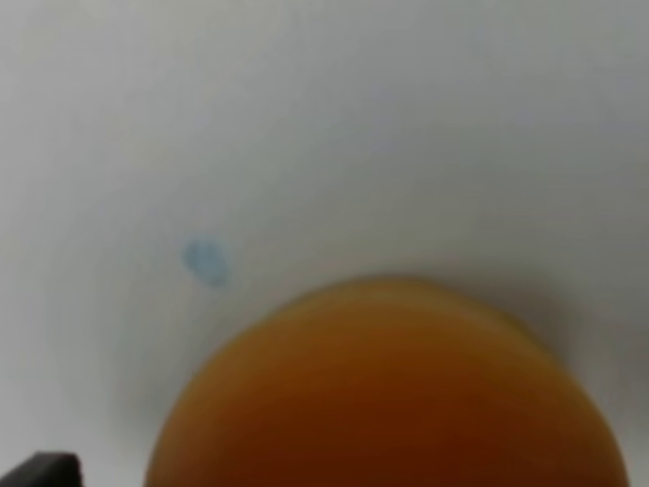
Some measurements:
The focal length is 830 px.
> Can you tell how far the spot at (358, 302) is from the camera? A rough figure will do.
11 cm
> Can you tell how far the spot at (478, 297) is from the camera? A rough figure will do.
12 cm
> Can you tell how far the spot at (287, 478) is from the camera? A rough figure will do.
9 cm
